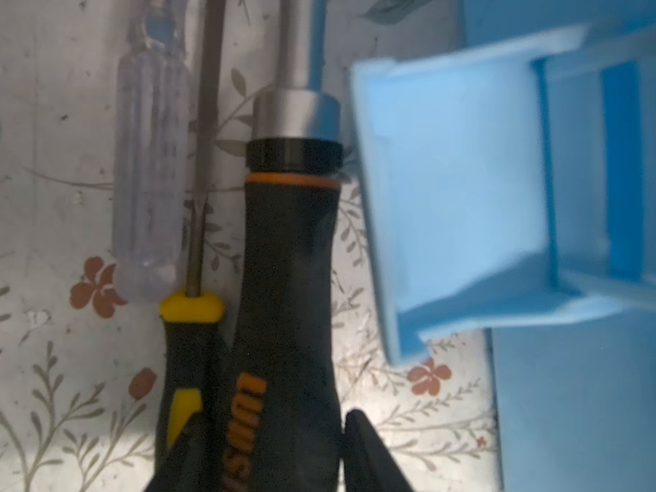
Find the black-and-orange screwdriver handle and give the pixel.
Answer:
(286, 291)

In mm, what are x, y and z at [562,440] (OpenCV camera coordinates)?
(59, 46, 107)

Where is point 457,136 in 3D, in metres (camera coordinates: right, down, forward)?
(0.023, -0.019, 0.069)

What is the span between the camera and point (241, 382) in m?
0.085

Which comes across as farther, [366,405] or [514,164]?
[366,405]

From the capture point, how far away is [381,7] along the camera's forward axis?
0.103m

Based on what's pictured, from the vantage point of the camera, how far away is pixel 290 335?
8.4cm

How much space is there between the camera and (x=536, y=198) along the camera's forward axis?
7.6 centimetres

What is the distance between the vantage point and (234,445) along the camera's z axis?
0.083 meters

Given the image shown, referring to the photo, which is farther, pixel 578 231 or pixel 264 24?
pixel 264 24

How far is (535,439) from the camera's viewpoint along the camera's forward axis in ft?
0.387

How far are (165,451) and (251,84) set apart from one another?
93 millimetres

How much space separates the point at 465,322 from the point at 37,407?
115mm

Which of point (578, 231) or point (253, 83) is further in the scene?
point (253, 83)

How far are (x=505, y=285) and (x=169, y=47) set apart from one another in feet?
0.310

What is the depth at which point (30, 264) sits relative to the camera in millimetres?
89

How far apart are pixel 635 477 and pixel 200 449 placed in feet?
0.296

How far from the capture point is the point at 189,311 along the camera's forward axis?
0.096 m
